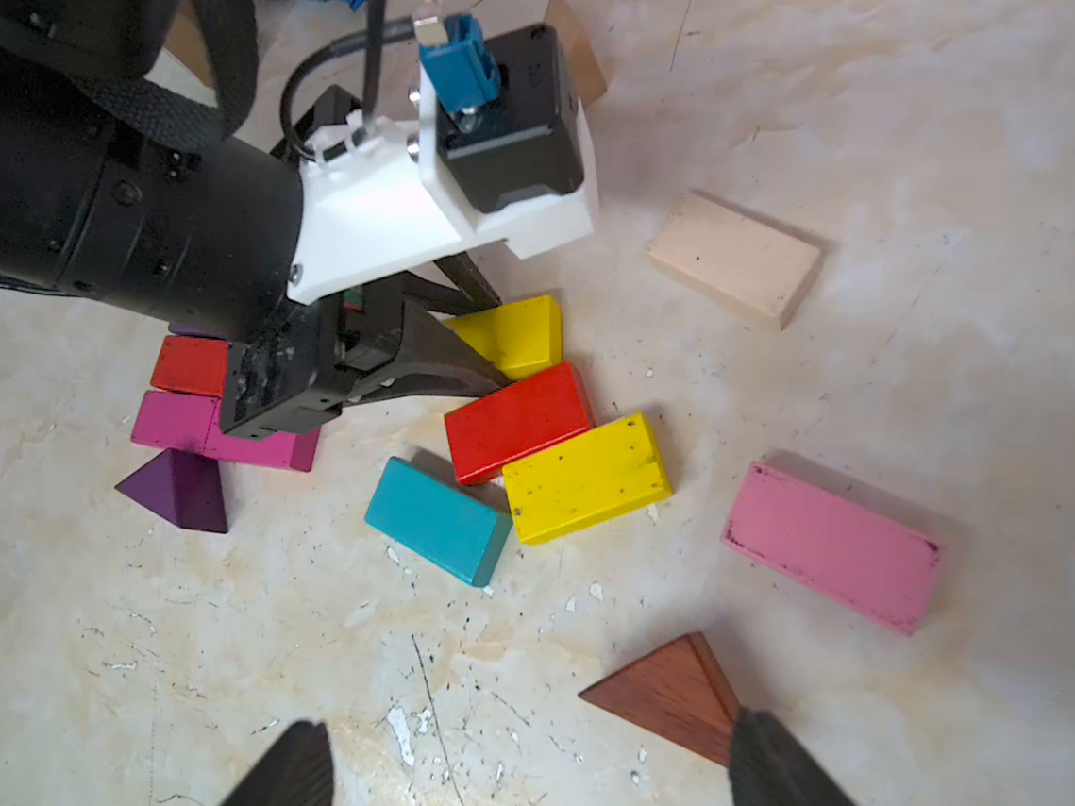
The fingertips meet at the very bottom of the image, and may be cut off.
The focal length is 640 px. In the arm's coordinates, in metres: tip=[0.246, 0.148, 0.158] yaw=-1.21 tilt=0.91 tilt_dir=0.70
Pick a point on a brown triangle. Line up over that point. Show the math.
Brown triangle: at (674, 695)
Spot straight below the gripper: (681, 706)
Offset right in the picture ≈ -0.002 m
Offset up in the picture ≈ 0.003 m
Picture right, in the arm's axes = (cos(yaw), sin(yaw)) = (cos(-1.21), sin(-1.21)) = (0.353, -0.936)
Picture up, in the arm's axes = (-sin(yaw), cos(yaw)) = (0.936, 0.353)
Move = offset right × picture right + offset up × picture up = -0.002 × (0.353, -0.936) + 0.003 × (0.936, 0.353) = (0.002, 0.003) m
Goal = tip + move = (0.246, 0.148) + (0.002, 0.003) = (0.248, 0.151) m
Distance to move = √(0.002² + 0.003²) = 0.004 m
Lined up already (within 0.02 m)? 0.004 < 0.02, so yes
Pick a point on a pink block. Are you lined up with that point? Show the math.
Pink block: at (831, 547)
Spot straight below the gripper: (681, 706)
Offset right in the picture ≈ 0.050 m
Offset up in the picture ≈ 0.044 m
Picture right, in the arm's axes = (cos(yaw), sin(yaw)) = (cos(-1.21), sin(-1.21)) = (0.353, -0.936)
Picture up, in the arm's axes = (-sin(yaw), cos(yaw)) = (0.936, 0.353)
Move = offset right × picture right + offset up × picture up = 0.050 × (0.353, -0.936) + 0.044 × (0.936, 0.353) = (0.059, -0.031) m
Goal = tip + move = (0.246, 0.148) + (0.059, -0.031) = (0.305, 0.117) m
Distance to move = √(0.059² + (-0.031)²) = 0.067 m
Lined up (within 0.02 m)? 0.067 ≥ 0.02, so no
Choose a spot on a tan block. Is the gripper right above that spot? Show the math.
Tan block: at (732, 259)
Spot straight below the gripper: (681, 706)
Offset right in the picture ≈ 0.030 m
Offset up in the picture ≈ 0.150 m
Picture right, in the arm's axes = (cos(yaw), sin(yaw)) = (cos(-1.21), sin(-1.21)) = (0.353, -0.936)
Picture up, in the arm's axes = (-sin(yaw), cos(yaw)) = (0.936, 0.353)
Move = offset right × picture right + offset up × picture up = 0.030 × (0.353, -0.936) + 0.150 × (0.936, 0.353) = (0.151, 0.025) m
Goal = tip + move = (0.246, 0.148) + (0.151, 0.025) = (0.397, 0.173) m
Distance to move = √(0.151² + 0.025²) = 0.153 m
Lined up (within 0.02 m)? 0.153 ≥ 0.02, so no
